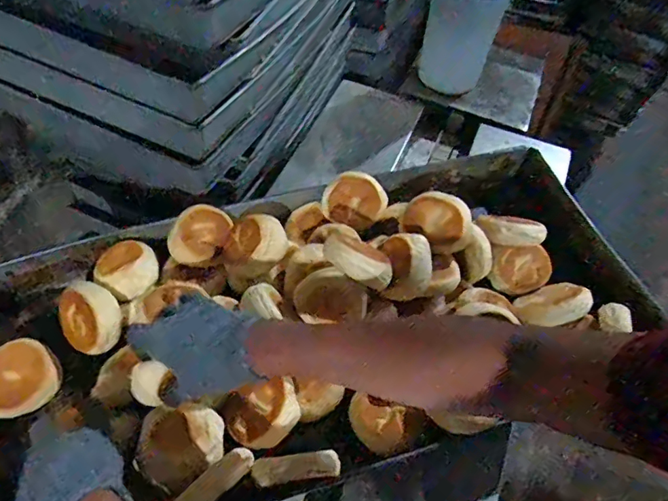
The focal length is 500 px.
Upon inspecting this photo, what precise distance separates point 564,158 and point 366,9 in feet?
1.88

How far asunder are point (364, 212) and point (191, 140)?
27.3 cm

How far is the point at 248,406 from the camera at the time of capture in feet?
1.86

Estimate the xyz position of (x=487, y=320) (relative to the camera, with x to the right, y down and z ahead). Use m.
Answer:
(0.180, 0.082, 0.590)

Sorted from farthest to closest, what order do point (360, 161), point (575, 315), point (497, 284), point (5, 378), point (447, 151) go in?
point (447, 151) → point (360, 161) → point (497, 284) → point (575, 315) → point (5, 378)

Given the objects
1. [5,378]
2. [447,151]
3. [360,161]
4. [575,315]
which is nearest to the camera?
[5,378]

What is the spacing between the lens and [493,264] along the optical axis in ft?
2.28

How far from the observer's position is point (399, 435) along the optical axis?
565 mm

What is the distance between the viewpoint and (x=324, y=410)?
22.91 inches

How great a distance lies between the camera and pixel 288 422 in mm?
563

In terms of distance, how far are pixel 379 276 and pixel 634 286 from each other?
0.39 meters

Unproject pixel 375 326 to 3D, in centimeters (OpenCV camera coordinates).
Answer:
(4.9, 9.0, 59.3)

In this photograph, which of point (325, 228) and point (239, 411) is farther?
point (325, 228)

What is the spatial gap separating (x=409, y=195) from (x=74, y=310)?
1.769 ft

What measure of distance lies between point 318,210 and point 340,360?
0.758ft

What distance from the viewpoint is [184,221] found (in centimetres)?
66.6

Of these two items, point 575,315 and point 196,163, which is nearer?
point 575,315

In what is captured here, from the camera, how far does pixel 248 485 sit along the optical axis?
0.51m

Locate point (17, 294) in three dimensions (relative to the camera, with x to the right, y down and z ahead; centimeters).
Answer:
(-42.3, 6.0, 66.9)

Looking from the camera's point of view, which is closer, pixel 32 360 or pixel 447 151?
pixel 32 360

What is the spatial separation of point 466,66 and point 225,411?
2.494ft

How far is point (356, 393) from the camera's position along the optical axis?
0.58 meters

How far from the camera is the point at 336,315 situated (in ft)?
1.95
